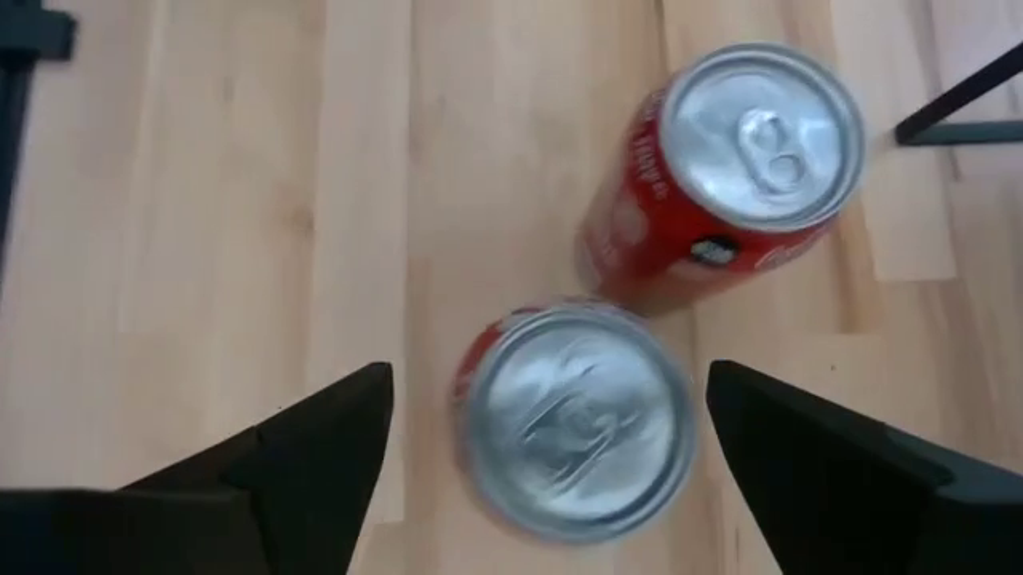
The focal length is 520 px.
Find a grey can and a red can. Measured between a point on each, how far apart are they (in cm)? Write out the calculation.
Grey can: at (573, 406), depth: about 12.2 cm
Red can: at (726, 190), depth: about 13.5 cm
Difference across the image: about 6.7 cm
Depth difference = 13.5 - 12.2 = 1.3 cm
Straight-line distance = sqrt(difference across the image^2 + depth difference^2) = sqrt(6.7^2 + 1.3^2) = 6.8 cm
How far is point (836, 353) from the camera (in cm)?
24.9
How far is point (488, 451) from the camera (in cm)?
12.1
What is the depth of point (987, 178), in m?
0.269
